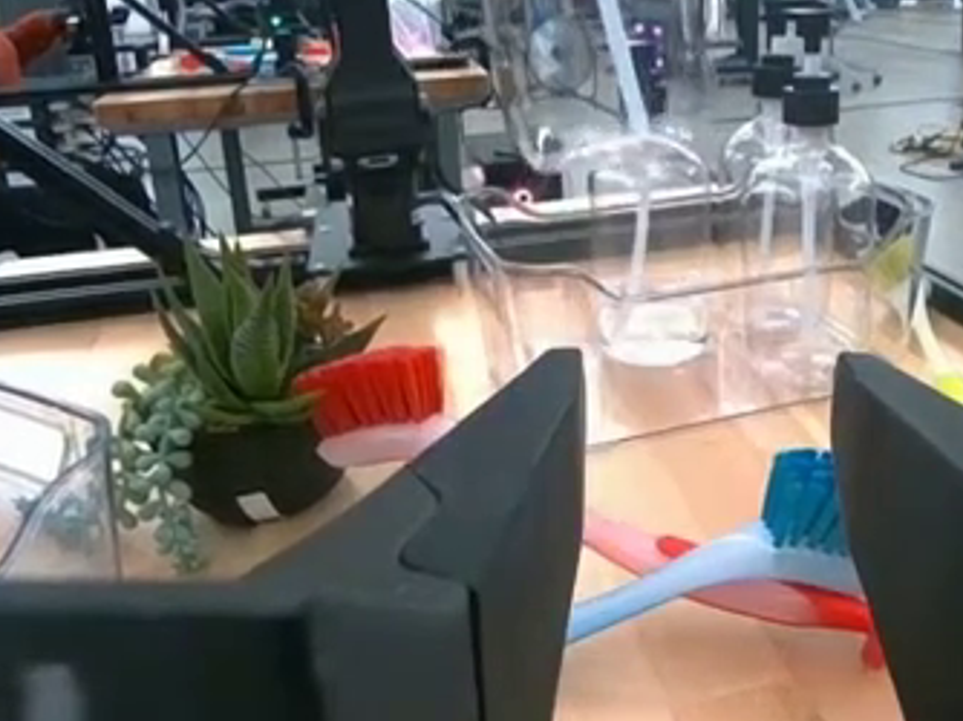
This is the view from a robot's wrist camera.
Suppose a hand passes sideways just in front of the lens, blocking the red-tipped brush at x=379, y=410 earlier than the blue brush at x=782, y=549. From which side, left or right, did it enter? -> Left
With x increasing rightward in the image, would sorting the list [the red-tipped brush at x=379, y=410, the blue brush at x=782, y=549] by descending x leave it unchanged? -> No
